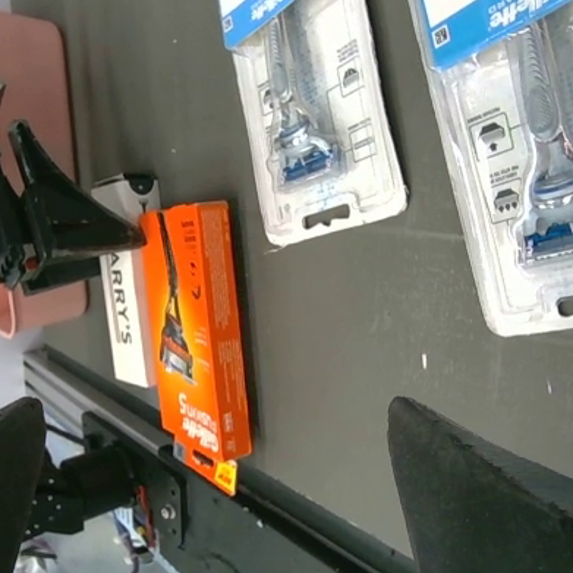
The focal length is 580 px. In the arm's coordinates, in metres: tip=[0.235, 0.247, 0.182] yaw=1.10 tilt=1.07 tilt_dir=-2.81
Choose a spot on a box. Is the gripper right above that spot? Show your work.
Box: pixel (189, 251)
Where the gripper would land: (523, 327)
Offset right in the picture ≈ -0.213 m
Offset up in the picture ≈ 0.018 m
Picture right, in the arm's axes = (cos(yaw), sin(yaw)) = (cos(1.10), sin(1.10)) = (0.454, 0.891)
Picture up, in the arm's axes = (-sin(yaw), cos(yaw)) = (-0.891, 0.454)
Move = offset right × picture right + offset up × picture up = -0.213 × (0.454, 0.891) + 0.018 × (-0.891, 0.454) = (-0.113, -0.182) m
Goal = tip + move = (0.235, 0.247) + (-0.113, -0.182) = (0.122, 0.065) m
Length of the move = √((-0.113)² + (-0.182)²) = 0.214 m
Lined up (within 0.02 m)? 0.214 ≥ 0.02, so no
